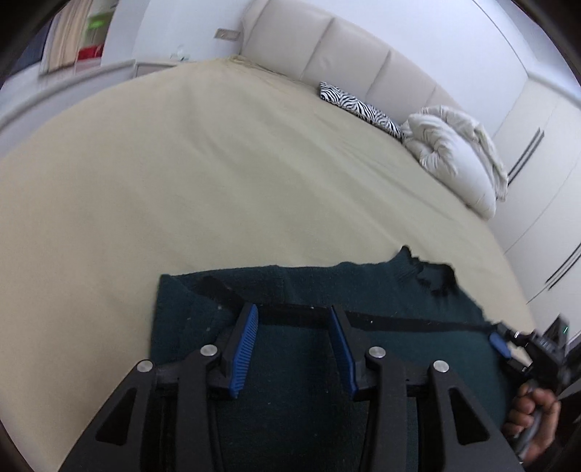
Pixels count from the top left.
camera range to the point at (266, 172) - 23 centimetres
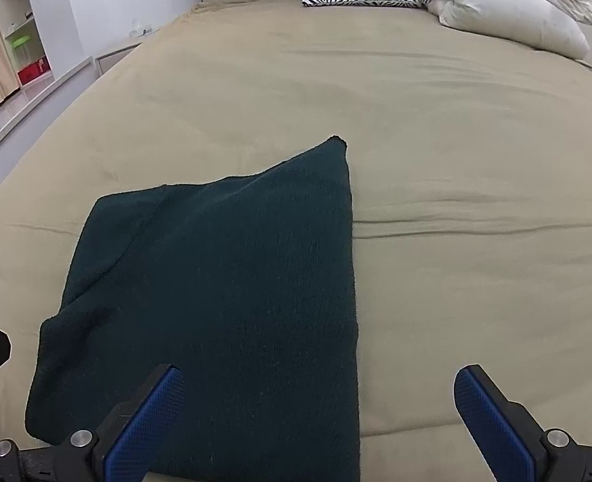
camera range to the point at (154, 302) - 23 centimetres
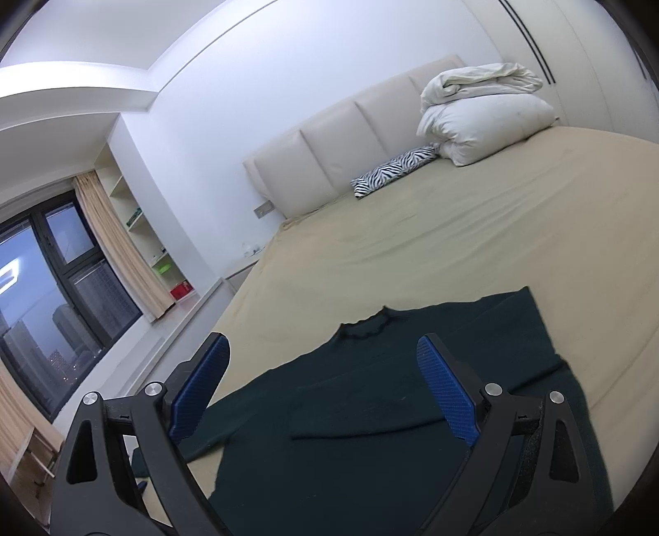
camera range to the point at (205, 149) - 188 centimetres
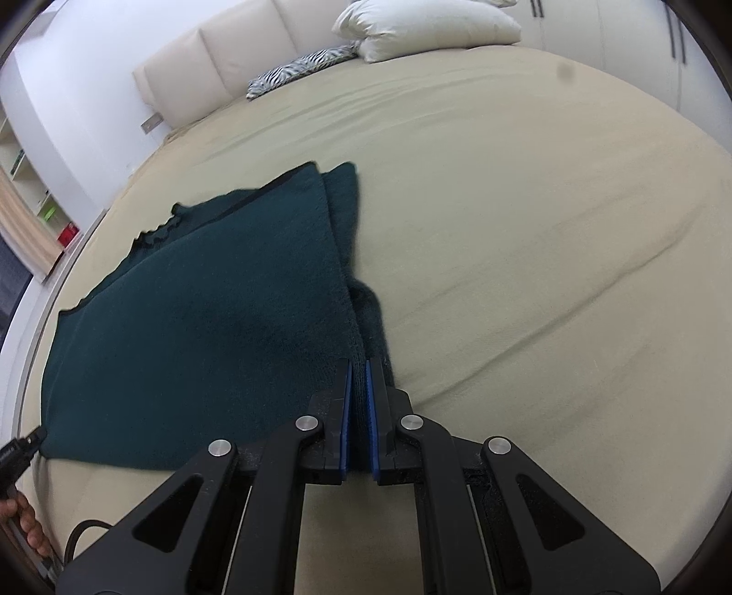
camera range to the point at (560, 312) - 12 centimetres
